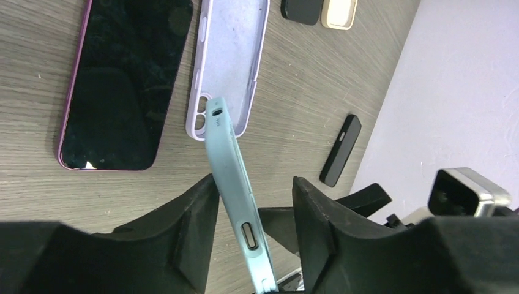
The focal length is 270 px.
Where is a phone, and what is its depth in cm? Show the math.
Position in the image: (134, 30)
Edges: (72, 72), (171, 93)
Size in the image = sqrt((171 - 72)^2 + (93 - 72)^2) = 101 px
Physical size ≈ 6.9 cm
Depth = focal length * physical size / size in the image = 270 * 6.9 / 101 = 18.4 cm
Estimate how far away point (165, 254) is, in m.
0.062
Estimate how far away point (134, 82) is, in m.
0.194
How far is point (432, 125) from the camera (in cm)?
63.5
